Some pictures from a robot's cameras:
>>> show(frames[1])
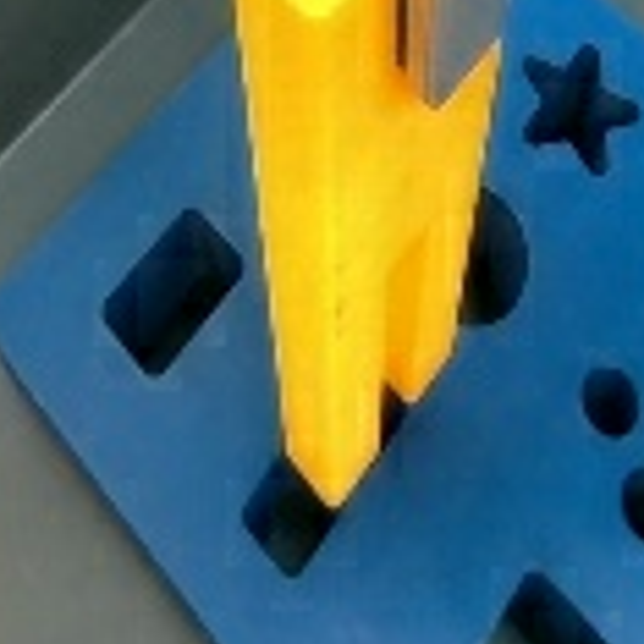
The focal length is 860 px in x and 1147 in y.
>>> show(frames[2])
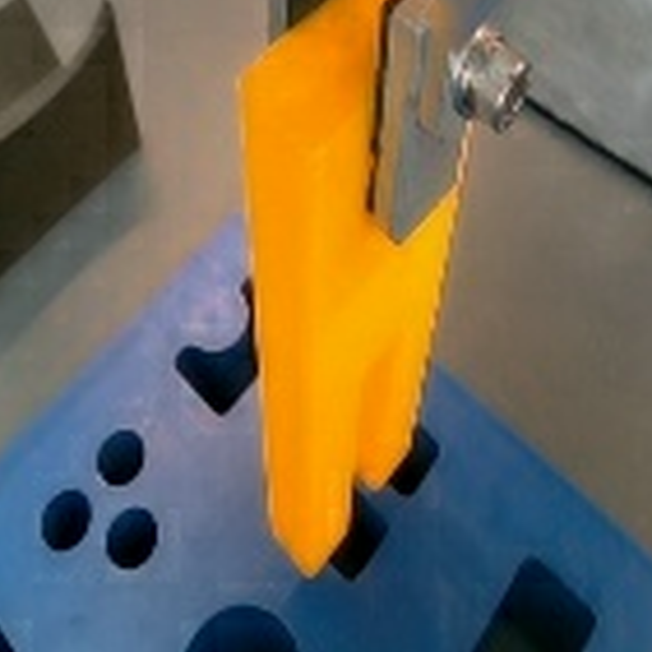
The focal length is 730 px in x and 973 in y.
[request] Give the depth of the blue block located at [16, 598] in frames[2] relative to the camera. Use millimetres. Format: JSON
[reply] {"estimate_mm": 255}
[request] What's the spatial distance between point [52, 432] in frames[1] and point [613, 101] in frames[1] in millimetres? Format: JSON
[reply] {"estimate_mm": 228}
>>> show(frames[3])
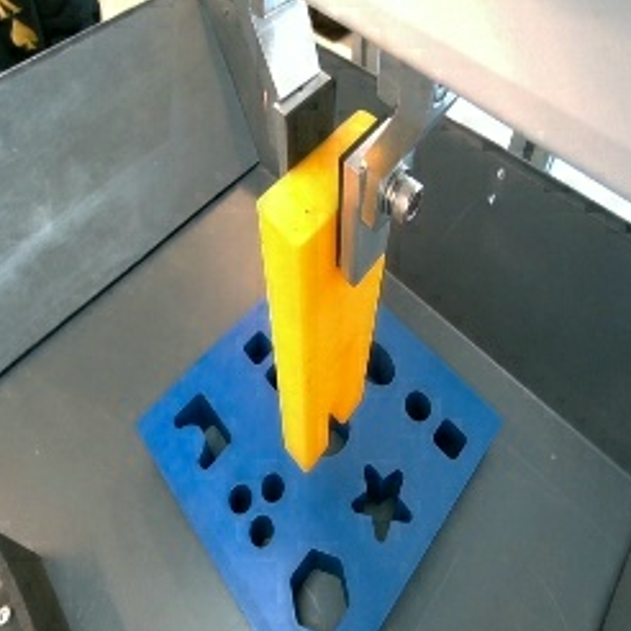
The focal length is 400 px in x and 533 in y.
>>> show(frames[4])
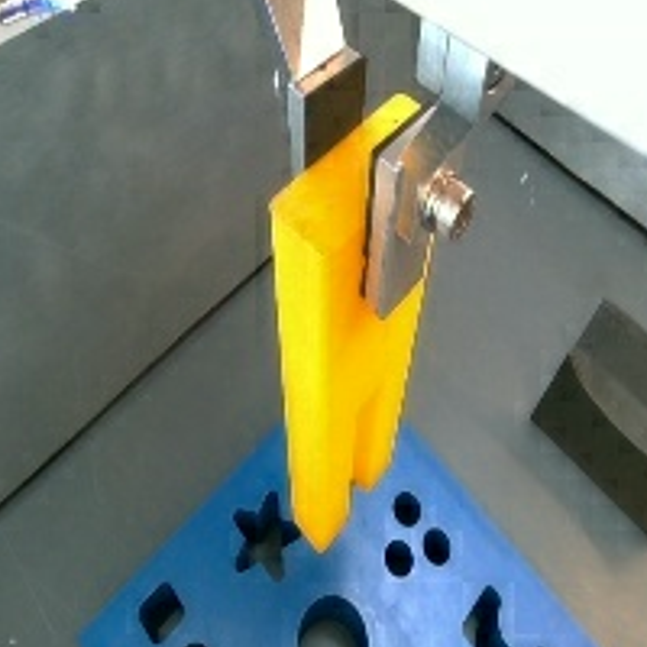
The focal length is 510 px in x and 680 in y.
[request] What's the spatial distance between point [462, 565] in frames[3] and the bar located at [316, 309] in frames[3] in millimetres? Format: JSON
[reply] {"estimate_mm": 269}
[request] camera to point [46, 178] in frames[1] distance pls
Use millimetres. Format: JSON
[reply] {"estimate_mm": 358}
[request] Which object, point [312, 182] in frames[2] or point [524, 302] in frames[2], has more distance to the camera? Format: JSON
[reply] {"estimate": "point [524, 302] in frames[2]"}
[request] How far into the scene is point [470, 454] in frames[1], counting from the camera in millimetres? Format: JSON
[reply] {"estimate_mm": 269}
